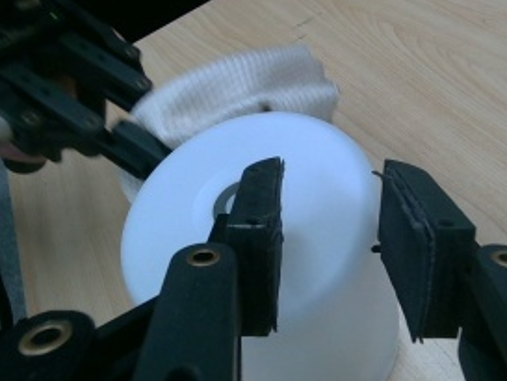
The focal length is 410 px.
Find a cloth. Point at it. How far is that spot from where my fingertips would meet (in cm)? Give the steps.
Where the fingertips would meet: pixel (328, 190), depth ≈ 11.2 cm
Cloth: pixel (266, 78), depth ≈ 17.4 cm
Forward = object depth - fingertip depth = 17.4 - 11.2 = 6.2 cm
Right of the fingertips ≈ -2.2 cm
Down from the fingertips ≈ -4.4 cm
Distance = √(forward² + right² + down²) = √(6.2² + (-2.2)² + (-4.4)²) = 7.9 cm
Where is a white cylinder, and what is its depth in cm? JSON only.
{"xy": [327, 350], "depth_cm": 12.5}
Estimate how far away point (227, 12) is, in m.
0.466
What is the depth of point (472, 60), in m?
0.312
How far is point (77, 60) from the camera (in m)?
0.192
